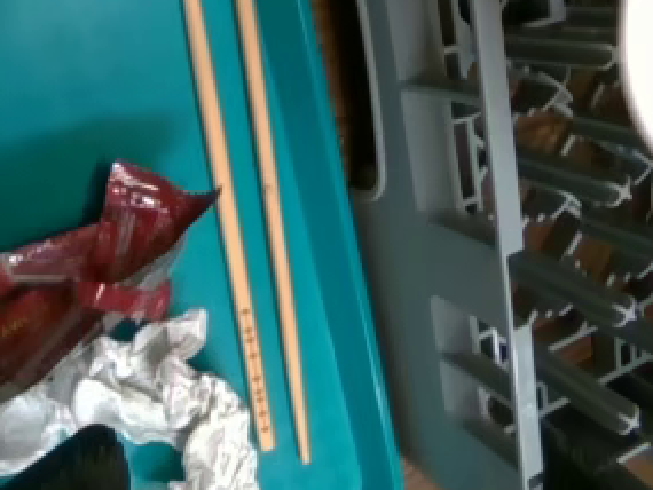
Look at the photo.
What is the depth value of the spot at pixel (535, 321)?
[1] 38.6 centimetres
[2] 20.3 centimetres
1
What is the depth value of the spot at pixel (97, 182)?
[1] 49.2 centimetres
[2] 27.9 centimetres
2
What is the depth value of the spot at pixel (434, 108)?
[1] 26.6 centimetres
[2] 17.8 centimetres
1
What is the depth value of the spot at pixel (496, 127)?
[1] 22.8 centimetres
[2] 186.3 centimetres
[3] 92.5 centimetres
[4] 45.9 centimetres
1
